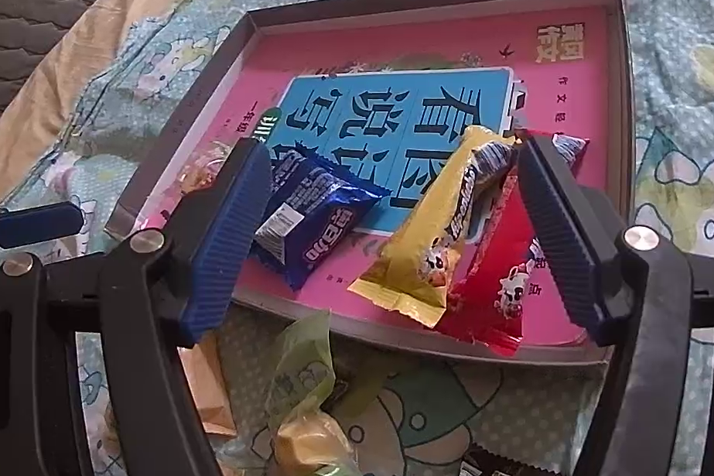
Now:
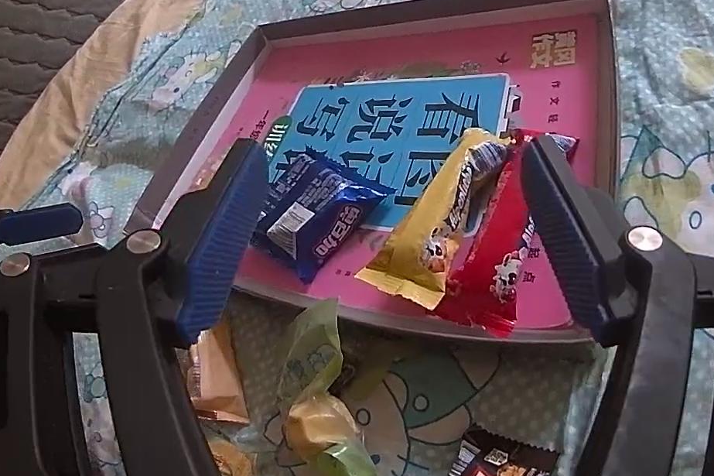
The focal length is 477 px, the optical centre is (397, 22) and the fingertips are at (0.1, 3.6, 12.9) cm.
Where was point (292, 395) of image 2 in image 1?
[281, 411]
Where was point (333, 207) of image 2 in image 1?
[324, 209]
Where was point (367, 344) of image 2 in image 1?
[361, 357]
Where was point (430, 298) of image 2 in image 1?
[430, 314]
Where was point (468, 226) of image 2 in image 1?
[470, 233]
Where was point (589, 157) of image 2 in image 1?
[600, 160]
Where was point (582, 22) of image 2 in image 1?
[590, 15]
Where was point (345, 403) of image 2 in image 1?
[337, 420]
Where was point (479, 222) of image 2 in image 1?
[481, 229]
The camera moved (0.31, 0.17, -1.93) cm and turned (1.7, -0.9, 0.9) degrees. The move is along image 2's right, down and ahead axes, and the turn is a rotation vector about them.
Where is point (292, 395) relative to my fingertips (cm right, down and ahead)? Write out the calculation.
Same point in image 1: (281, 411)
Lens distortion: too large to triangulate
Depth by eye ~ 16.2 cm
Right of the camera ~ -4.8 cm
Down from the camera ~ 16.8 cm
From the fingertips = (right, down, depth) - fingertips = (-4.8, 16.8, 16.2) - (0.1, 3.6, 12.9) = (-4.9, 13.2, 3.3) cm
Between the fingers? no
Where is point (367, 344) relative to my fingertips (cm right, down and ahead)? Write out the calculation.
Same point in image 1: (361, 357)
Lens distortion: too large to triangulate
Depth by eye ~ 19.1 cm
Right of the camera ~ -1.4 cm
Down from the camera ~ 15.5 cm
From the fingertips = (right, down, depth) - fingertips = (-1.4, 15.5, 19.1) - (0.1, 3.6, 12.9) = (-1.5, 11.9, 6.2) cm
Between the fingers? no
